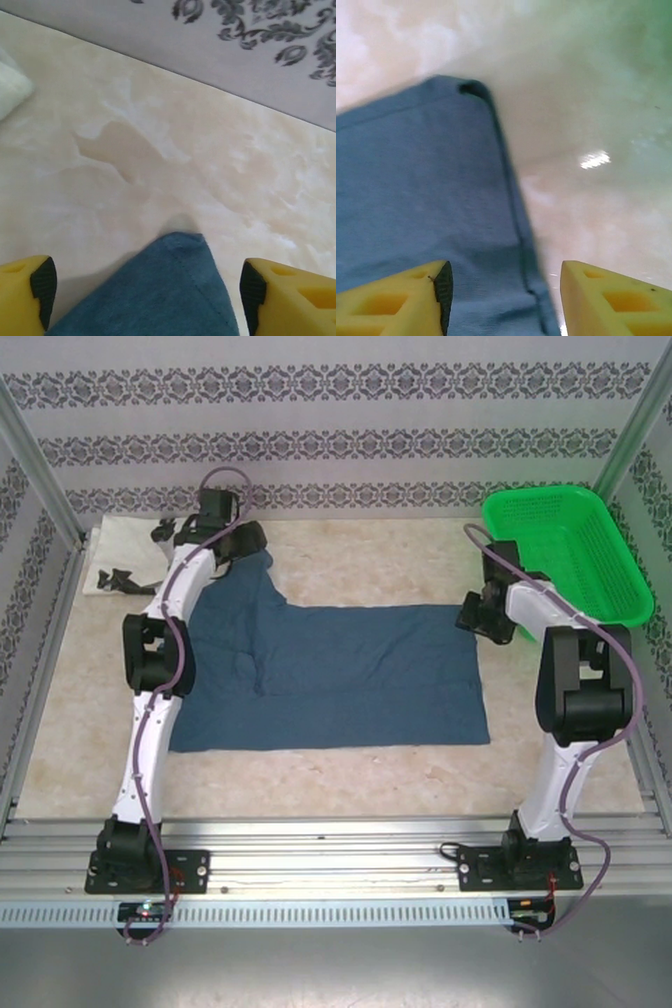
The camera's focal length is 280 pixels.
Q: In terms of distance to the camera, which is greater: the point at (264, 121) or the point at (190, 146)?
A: the point at (264, 121)
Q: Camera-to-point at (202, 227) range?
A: 14.9cm
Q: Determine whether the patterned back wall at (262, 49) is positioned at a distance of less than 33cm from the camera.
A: yes
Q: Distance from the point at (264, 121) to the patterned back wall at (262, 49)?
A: 5.4cm
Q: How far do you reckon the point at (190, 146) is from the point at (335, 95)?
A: 9.4cm
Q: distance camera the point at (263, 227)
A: 16.6cm
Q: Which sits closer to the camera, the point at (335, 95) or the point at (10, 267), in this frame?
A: the point at (10, 267)
